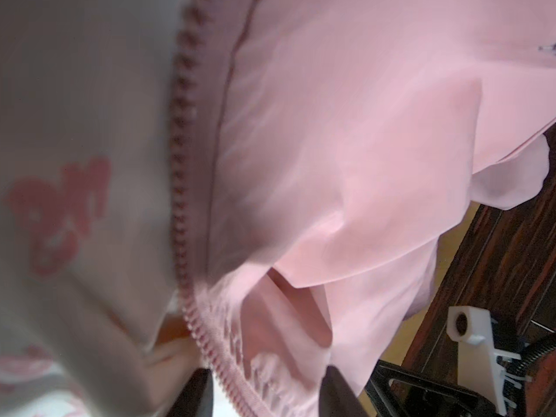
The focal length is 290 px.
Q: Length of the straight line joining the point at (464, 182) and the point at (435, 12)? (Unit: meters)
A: 0.086 meters
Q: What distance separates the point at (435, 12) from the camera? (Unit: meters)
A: 0.085 meters
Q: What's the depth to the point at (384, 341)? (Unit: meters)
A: 0.207 meters
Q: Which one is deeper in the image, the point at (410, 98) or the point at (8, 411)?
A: The point at (410, 98)
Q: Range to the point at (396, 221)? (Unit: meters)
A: 0.147 meters
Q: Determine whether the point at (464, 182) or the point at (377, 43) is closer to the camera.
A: The point at (377, 43)
